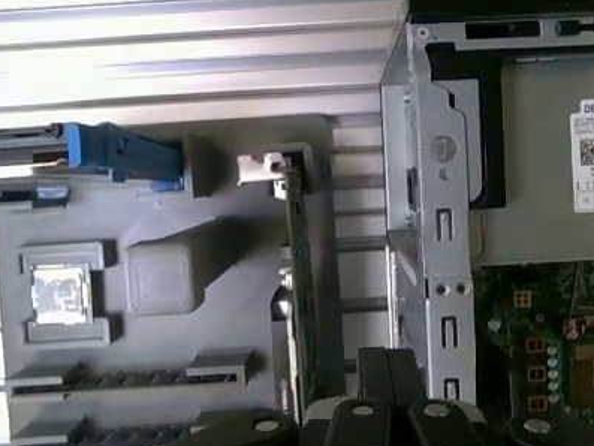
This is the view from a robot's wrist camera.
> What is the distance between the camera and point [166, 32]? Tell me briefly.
Roughly 377 mm.
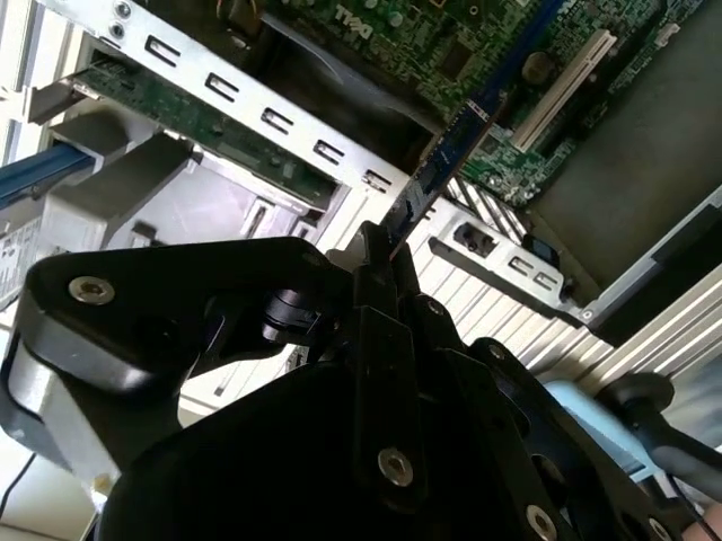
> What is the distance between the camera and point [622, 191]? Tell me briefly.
Roughly 271 mm.
